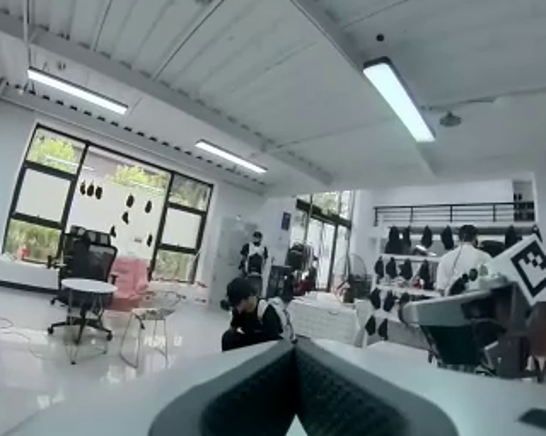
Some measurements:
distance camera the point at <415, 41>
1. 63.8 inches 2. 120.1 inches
1
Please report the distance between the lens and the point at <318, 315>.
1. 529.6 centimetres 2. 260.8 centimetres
2
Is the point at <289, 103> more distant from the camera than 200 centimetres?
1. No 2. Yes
2
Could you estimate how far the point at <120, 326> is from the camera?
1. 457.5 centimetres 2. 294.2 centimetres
2
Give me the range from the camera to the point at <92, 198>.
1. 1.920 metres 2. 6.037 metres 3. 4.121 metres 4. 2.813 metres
3
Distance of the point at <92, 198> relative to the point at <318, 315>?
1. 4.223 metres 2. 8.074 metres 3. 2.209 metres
1
